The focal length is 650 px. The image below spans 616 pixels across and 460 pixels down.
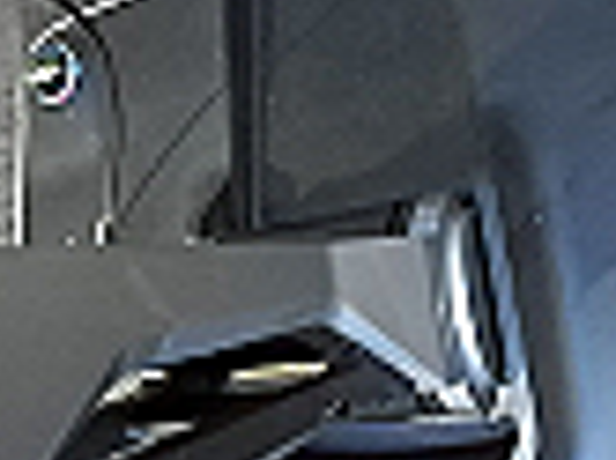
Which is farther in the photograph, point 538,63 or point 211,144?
point 211,144

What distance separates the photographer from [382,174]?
46.5 cm

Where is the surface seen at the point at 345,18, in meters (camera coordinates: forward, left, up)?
(0.513, -0.030, 0.170)

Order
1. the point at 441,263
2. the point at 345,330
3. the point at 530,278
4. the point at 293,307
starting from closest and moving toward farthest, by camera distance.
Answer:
the point at 293,307
the point at 345,330
the point at 441,263
the point at 530,278

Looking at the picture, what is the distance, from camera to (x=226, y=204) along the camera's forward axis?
1.622ft

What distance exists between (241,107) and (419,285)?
0.267m

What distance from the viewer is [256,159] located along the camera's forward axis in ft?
1.687

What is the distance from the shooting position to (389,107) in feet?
1.554

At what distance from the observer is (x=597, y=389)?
358mm

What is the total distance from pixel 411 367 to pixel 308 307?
3.22 inches

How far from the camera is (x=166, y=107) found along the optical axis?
537 millimetres

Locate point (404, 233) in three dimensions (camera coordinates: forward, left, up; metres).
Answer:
(0.339, -0.051, -0.002)

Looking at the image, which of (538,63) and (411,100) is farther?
(411,100)

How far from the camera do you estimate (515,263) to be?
0.387m

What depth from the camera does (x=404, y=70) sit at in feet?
1.556

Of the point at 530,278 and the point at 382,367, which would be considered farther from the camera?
the point at 530,278

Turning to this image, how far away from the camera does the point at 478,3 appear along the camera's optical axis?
0.423 metres

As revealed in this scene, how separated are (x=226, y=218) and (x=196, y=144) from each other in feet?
0.228

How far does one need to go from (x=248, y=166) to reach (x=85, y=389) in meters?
0.377

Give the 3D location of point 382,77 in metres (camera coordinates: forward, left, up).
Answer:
(0.482, -0.056, 0.115)

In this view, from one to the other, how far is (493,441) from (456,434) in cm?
2.4

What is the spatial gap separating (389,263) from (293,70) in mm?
284

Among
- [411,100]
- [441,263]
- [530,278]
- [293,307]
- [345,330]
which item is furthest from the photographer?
[411,100]
